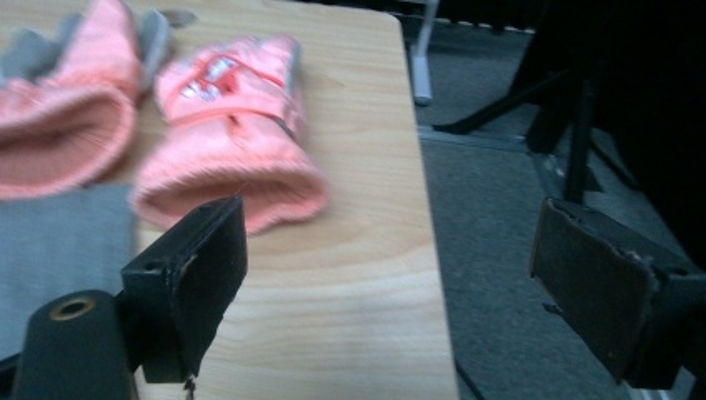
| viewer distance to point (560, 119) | 115 centimeters |
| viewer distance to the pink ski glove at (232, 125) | 19 centimeters |
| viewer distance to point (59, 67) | 23 centimeters |
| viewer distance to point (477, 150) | 124 centimeters |
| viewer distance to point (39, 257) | 17 centimeters |
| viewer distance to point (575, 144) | 104 centimeters |
